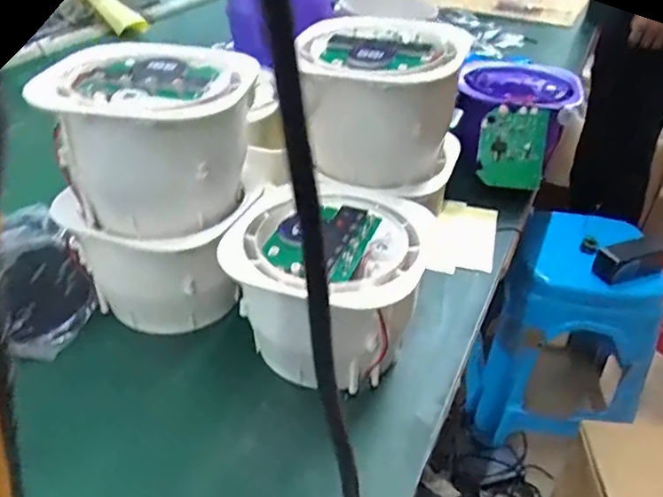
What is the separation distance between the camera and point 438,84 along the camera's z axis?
1.284 ft

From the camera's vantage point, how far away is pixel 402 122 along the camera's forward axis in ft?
1.397

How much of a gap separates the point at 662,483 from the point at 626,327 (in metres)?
0.368

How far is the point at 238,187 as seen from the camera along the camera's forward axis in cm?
44.4

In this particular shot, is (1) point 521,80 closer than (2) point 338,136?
No

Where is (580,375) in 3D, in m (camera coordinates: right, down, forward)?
(0.674, 0.345, 1.589)

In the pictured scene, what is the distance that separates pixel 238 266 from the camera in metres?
0.382

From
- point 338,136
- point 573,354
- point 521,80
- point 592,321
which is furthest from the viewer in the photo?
point 573,354

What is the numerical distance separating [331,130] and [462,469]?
1.048 m

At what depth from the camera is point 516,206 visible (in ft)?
2.116

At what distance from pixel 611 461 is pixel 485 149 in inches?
22.34

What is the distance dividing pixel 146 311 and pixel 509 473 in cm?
101.6

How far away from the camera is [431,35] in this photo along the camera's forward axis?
0.449 metres

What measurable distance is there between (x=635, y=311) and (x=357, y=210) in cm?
90.6

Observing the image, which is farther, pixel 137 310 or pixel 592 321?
pixel 592 321

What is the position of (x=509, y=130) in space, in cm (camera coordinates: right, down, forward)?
(18.4, -12.3, 60.8)

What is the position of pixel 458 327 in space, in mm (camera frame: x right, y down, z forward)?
(103, 63, 474)

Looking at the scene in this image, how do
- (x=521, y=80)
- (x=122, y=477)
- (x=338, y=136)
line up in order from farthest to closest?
(x=521, y=80), (x=338, y=136), (x=122, y=477)

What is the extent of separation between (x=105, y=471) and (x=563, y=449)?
1048mm

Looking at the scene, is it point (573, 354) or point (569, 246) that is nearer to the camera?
point (569, 246)

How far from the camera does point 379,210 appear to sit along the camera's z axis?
1.444 ft

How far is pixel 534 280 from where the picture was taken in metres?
1.121

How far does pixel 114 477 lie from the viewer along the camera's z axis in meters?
0.374
